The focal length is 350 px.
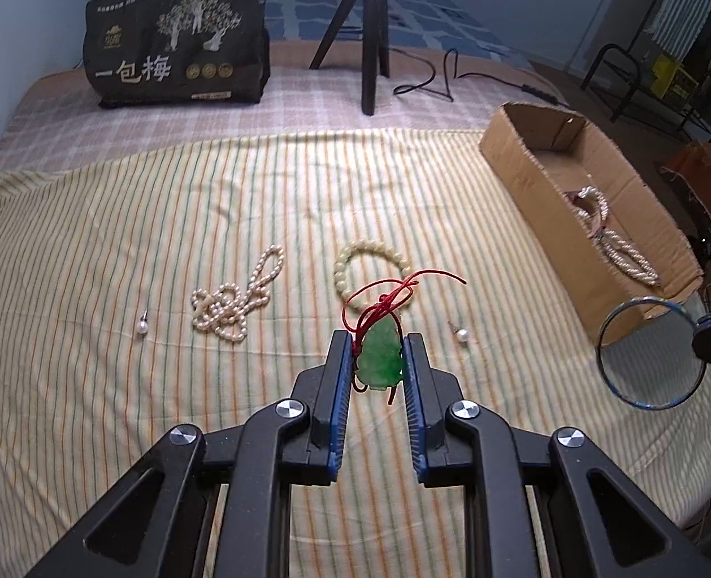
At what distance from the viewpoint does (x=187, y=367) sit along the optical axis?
0.201 m

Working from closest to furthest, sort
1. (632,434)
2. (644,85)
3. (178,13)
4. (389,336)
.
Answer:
(389,336)
(632,434)
(178,13)
(644,85)

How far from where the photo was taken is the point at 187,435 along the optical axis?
0.234 ft

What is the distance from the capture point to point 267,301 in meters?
0.233

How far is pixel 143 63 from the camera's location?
277 millimetres

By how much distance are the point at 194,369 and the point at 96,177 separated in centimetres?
22.0

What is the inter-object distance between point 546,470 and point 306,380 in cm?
6.8

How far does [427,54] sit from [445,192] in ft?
1.165

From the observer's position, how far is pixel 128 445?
169mm

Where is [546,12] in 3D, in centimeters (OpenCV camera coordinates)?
(104.1, -149.2, 123.5)

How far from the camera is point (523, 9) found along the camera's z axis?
1.241 metres

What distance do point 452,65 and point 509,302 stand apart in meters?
0.443

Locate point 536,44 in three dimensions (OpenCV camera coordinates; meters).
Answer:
(1.035, -1.387, 1.438)

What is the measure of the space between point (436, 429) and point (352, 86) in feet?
1.396

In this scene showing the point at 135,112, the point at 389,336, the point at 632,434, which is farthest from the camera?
the point at 135,112

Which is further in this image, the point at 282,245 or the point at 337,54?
the point at 337,54

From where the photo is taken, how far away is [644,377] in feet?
0.779

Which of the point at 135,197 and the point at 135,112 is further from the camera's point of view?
the point at 135,112

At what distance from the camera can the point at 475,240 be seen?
28.3cm

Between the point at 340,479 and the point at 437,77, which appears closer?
the point at 340,479

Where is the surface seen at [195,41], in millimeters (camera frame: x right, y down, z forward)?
(-176, -256, 272)

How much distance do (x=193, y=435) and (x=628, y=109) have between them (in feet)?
8.126

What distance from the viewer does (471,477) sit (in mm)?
67
